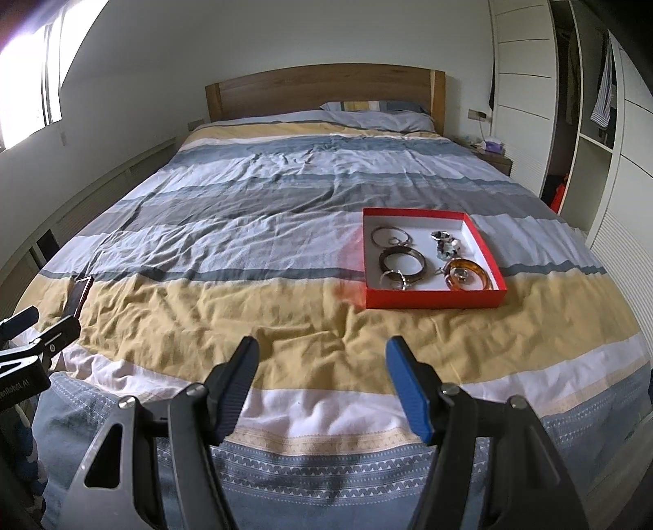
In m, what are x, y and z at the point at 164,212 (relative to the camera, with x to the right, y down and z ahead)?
(-0.459, -0.180, 0.604)

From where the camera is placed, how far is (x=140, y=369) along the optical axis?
24.2 cm

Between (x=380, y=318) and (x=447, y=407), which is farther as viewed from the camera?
(x=380, y=318)

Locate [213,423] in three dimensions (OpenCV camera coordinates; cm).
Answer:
(-3.4, 4.6, 6.2)

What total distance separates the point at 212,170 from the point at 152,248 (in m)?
0.543

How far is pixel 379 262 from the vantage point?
0.379 metres

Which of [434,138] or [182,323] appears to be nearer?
[182,323]

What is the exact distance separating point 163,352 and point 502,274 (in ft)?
1.689

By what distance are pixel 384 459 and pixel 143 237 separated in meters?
0.658

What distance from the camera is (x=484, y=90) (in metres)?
1.305

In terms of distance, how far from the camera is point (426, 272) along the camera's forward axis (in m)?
0.362

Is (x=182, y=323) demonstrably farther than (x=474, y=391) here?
Yes

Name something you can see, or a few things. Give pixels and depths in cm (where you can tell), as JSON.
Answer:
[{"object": "red tray", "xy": [433, 299], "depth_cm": 29.6}, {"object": "amber bangle", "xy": [466, 274]}, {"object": "wooden headboard", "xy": [325, 92], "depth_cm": 148.3}]

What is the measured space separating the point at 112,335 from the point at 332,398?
0.354 metres

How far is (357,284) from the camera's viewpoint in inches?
14.01

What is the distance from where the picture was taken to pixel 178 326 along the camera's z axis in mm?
293

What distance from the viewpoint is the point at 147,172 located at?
153.1 cm

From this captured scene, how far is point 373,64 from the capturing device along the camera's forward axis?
131.0 centimetres
